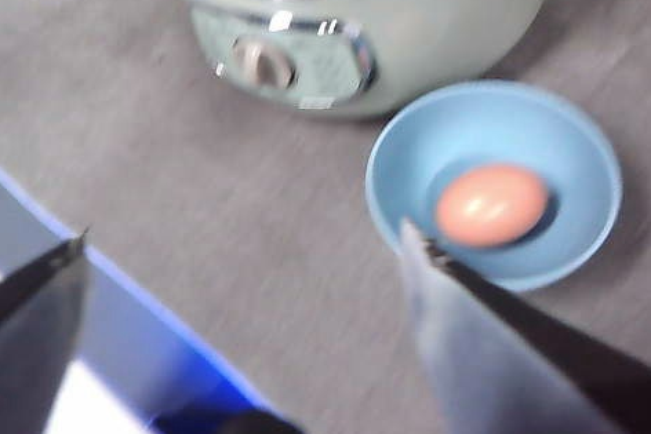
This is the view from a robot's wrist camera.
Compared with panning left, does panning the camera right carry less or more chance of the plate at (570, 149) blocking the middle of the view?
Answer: more
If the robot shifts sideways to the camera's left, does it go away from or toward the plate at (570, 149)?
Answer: away from
